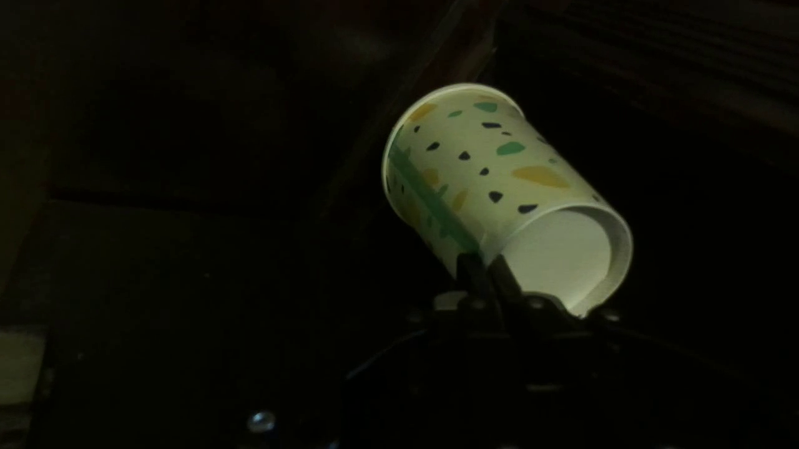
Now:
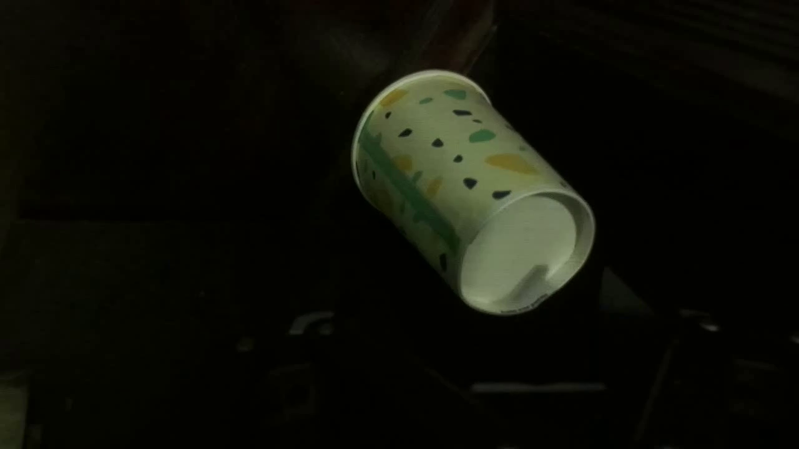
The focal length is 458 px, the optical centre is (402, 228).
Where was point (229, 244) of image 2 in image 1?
[236, 237]
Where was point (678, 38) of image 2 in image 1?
[648, 61]
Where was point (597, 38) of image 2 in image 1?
[579, 62]
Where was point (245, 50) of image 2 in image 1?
[262, 59]
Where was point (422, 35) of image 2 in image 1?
[425, 55]
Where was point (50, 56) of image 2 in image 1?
[92, 54]
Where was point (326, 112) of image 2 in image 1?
[334, 120]
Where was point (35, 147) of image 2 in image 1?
[70, 134]
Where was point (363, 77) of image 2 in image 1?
[369, 90]
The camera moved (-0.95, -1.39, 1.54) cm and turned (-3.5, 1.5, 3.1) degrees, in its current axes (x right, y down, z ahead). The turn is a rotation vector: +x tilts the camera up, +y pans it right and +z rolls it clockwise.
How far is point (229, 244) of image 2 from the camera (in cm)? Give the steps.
Same point in image 1: (236, 237)
Lens distortion: small
With the camera's turn undone = (236, 237) rotated by (3.5, -1.5, -3.1) degrees = (222, 218)
Parallax in y = 218 − 244 = -26 px
Pixels from centre = 218 − 228 = -10 px
Depth = (focal length × move down − pixels from centre × move ahead) ÷ parallax = (458 × (-1.39) − (-10) × 1.54) ÷ (-26) = (-636.62 − (-15.4)) ÷ (-26) = -621.22 ÷ (-26) = 23.9 cm
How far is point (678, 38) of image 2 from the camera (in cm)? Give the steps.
Same point in image 1: (648, 61)
Lens distortion: small
With the camera's turn undone = (648, 61) rotated by (3.5, -1.5, -3.1) degrees = (629, 18)
Parallax in x = 629 − 678 = -49 px
Pixels from centre = 629 − 402 = 227 px
Depth = (focal length × move right − pixels from centre × move ahead) ÷ parallax = (458 × (-0.95) − 227 × 1.54) ÷ (-49) = (-435.1 − 349.58) ÷ (-49) = -784.68 ÷ (-49) = 16.0 cm
